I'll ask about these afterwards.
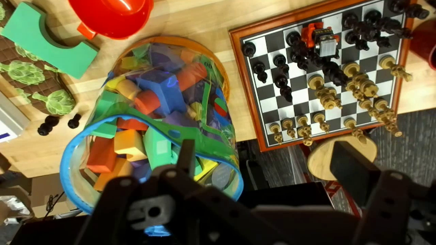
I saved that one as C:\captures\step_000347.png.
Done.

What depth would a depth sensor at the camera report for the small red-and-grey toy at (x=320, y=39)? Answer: 0.470 m
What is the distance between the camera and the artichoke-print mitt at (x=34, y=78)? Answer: 0.559 m
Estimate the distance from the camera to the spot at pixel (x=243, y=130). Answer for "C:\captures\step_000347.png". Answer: 0.703 m
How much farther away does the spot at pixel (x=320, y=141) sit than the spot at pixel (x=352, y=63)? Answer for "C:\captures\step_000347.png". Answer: 0.628 m
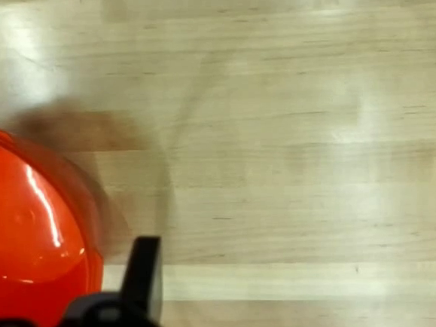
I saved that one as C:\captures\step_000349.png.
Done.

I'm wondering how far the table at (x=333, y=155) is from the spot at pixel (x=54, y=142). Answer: 0.173 m
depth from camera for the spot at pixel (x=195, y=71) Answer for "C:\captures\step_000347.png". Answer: 0.455 m
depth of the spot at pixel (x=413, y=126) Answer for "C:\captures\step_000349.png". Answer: 0.328 m
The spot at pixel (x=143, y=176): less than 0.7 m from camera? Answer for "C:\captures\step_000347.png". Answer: yes
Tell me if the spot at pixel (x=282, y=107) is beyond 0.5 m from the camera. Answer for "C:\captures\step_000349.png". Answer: no
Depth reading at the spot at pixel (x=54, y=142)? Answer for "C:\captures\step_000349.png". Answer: 0.348 m
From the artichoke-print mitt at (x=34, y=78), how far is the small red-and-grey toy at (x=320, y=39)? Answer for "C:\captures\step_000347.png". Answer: 0.612 m
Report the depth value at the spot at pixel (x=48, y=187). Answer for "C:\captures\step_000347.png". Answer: 2.029 m
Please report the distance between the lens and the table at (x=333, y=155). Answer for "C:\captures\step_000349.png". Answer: 0.335 m
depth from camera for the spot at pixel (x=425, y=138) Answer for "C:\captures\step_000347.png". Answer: 2.013 m
